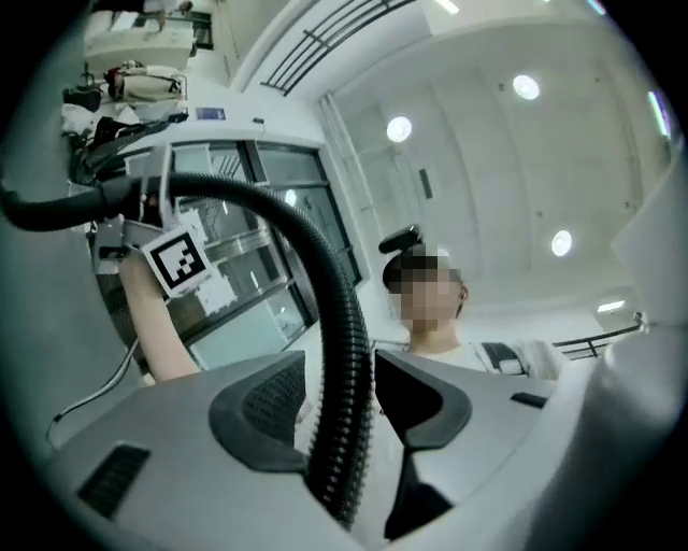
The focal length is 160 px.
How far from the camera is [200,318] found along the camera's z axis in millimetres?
1672

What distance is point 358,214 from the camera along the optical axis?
13.040 feet

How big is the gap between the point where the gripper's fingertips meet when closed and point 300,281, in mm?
2884

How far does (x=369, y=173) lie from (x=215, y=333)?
15.152 feet

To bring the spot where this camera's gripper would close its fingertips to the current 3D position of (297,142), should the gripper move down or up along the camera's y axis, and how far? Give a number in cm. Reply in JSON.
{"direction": "up", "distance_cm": 283.0}

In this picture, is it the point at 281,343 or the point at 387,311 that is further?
the point at 387,311

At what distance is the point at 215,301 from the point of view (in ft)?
6.071

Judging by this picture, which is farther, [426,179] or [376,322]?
[376,322]

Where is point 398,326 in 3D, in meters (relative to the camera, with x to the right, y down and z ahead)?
(1.550, 1.526, 4.287)

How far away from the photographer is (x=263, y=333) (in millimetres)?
2346

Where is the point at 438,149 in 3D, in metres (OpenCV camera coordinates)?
(2.254, -2.909, 2.983)

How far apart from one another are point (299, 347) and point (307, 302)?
81.8cm

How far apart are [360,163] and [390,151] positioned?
0.829 meters

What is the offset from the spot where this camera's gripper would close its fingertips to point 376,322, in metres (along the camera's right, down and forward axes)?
(0.916, 1.312, 4.144)

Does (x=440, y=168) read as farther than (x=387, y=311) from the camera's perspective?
No

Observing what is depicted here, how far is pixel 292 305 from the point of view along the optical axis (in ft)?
9.377

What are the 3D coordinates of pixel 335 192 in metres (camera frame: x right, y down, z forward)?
(-0.167, -1.986, 3.809)

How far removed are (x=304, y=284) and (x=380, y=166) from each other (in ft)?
11.151

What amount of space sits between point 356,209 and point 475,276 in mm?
3621

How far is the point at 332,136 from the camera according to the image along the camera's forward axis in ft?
10.826

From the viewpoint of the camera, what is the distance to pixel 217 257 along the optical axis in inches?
75.20

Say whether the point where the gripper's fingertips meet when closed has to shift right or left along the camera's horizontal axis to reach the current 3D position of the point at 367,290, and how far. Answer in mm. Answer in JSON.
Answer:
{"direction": "right", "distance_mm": 603}

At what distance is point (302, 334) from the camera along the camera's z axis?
2835 mm

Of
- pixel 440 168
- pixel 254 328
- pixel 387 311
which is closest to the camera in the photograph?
pixel 254 328

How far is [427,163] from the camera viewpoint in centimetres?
315.0

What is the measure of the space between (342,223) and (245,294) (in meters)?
2.834

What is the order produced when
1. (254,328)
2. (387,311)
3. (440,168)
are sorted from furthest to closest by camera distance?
(387,311) > (440,168) > (254,328)
